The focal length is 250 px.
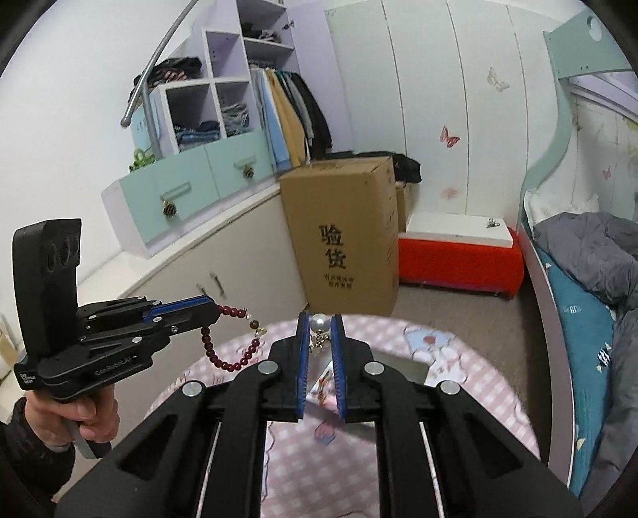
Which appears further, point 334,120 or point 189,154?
point 334,120

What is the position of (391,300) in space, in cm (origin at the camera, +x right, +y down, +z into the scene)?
(38.9, 21.4, 125.2)

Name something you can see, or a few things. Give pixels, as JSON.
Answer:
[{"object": "pearl earring", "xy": [319, 324]}, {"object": "dark red bead bracelet", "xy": [231, 339]}]

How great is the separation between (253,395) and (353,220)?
3.082 ft

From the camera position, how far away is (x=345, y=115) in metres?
1.306

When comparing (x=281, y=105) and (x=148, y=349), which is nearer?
(x=148, y=349)

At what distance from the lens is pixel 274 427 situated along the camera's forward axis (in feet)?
0.868

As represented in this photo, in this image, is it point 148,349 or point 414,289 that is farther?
point 414,289

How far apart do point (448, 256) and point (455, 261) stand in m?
0.048

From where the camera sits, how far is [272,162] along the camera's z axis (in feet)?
3.706

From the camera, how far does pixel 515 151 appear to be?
0.976 metres

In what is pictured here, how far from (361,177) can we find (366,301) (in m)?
0.607

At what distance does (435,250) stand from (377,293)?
41.5 cm

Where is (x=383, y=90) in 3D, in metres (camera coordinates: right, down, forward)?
(0.389, -1.002, 1.172)

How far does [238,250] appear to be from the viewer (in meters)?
0.918

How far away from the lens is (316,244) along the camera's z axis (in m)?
1.119

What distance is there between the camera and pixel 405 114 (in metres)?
1.204

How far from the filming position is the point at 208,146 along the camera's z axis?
2.697 feet
